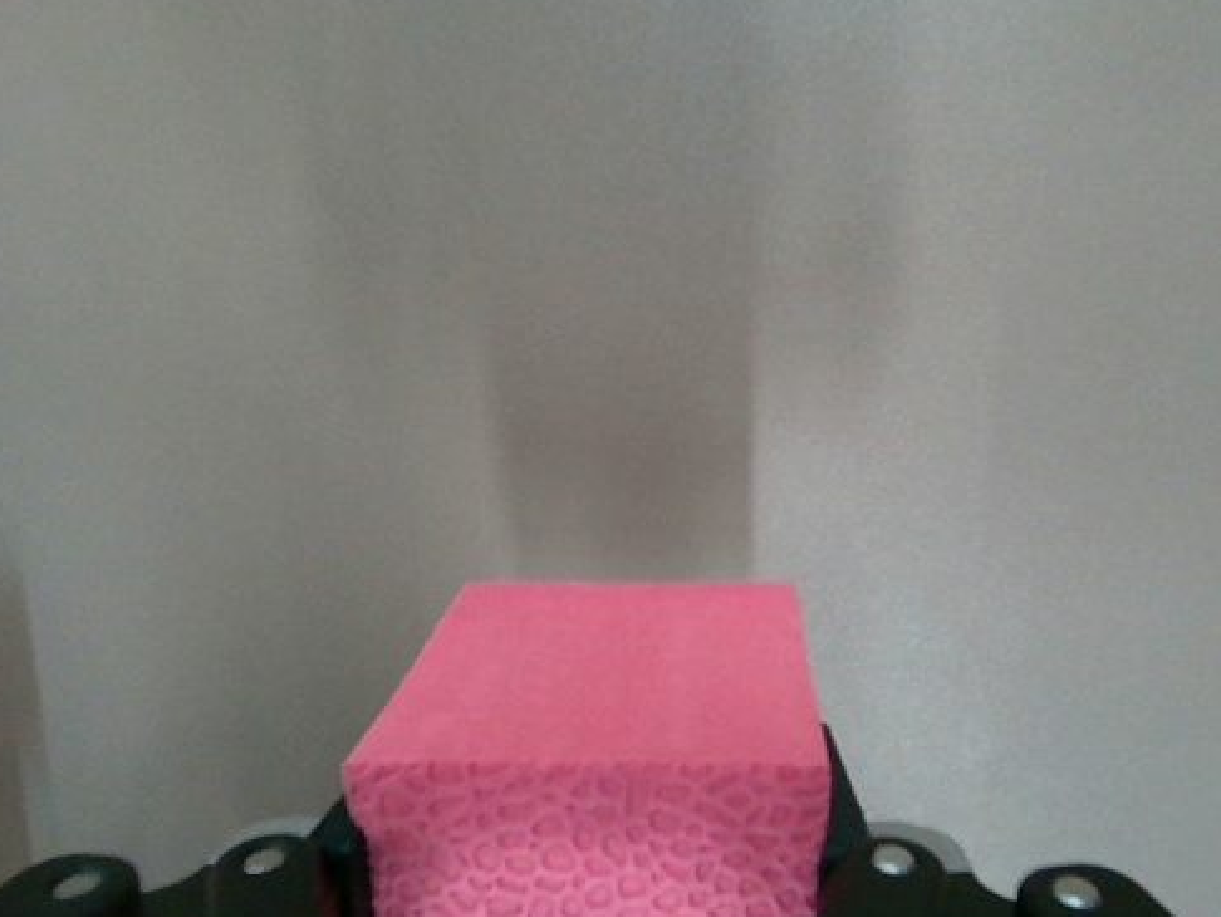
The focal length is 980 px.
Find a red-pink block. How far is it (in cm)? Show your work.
Location: (591, 777)
Opposite edges: (350, 805), (825, 805)
Span in the image = 825 − 350 = 475 px
Physical span ≈ 5.9 cm
Depth = focal length × physical span ÷ span in the image = 980 × 5.9 ÷ 475 = 12.2 cm
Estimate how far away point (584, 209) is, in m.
0.244
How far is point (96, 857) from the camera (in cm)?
11.0
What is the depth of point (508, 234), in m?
0.247
